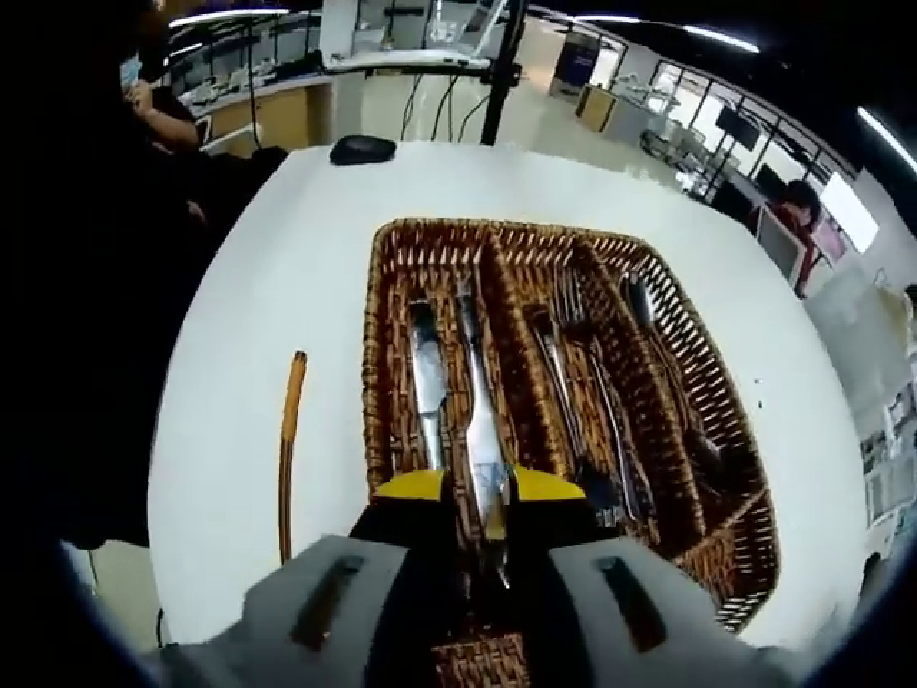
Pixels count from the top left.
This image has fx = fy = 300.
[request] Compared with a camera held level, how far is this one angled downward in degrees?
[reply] 57
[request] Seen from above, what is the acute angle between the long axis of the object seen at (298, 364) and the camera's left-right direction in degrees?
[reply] 87
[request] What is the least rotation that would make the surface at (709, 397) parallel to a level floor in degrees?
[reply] 88
